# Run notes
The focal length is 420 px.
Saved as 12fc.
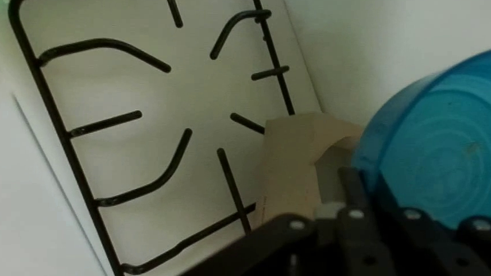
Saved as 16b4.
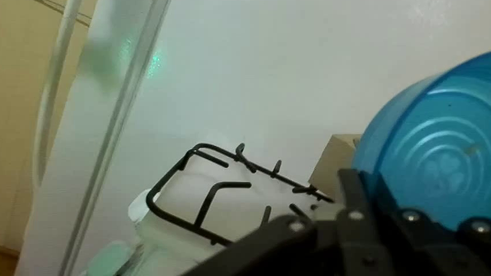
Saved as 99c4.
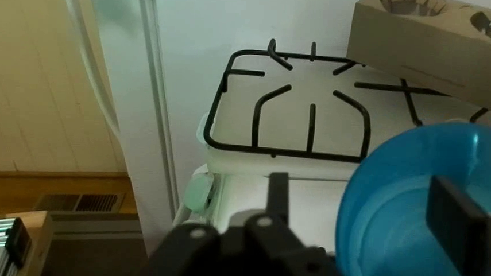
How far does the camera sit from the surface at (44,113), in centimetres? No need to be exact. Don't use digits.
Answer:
One hundred sixty-three centimetres
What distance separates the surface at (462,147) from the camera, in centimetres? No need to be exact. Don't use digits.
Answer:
Twenty centimetres
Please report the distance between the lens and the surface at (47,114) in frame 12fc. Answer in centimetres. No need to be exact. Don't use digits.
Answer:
Thirty-three centimetres
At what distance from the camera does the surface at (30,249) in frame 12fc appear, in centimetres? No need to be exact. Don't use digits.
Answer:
Thirty-three centimetres
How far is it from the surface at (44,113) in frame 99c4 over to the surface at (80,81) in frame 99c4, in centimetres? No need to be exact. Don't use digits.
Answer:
Twenty-two centimetres
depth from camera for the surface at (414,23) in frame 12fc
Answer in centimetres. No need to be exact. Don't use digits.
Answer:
Thirty-seven centimetres
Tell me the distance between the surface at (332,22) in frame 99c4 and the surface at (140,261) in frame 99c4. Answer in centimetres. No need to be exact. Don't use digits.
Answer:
One hundred twelve centimetres
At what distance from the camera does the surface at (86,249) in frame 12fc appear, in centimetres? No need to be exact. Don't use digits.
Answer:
Thirty-five centimetres
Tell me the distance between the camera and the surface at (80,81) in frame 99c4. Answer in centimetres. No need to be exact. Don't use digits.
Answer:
One hundred fifty-three centimetres
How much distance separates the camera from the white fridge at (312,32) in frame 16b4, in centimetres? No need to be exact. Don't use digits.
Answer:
Sixty centimetres
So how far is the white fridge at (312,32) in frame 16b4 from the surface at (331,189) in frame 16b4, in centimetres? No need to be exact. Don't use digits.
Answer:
Twenty-three centimetres
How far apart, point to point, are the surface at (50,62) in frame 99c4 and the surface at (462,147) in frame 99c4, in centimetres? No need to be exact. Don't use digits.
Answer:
One hundred fifty-three centimetres
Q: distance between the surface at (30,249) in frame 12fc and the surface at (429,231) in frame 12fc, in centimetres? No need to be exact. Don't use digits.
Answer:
Thirty-one centimetres
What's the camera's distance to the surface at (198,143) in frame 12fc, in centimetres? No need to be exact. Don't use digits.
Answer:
Thirty-seven centimetres
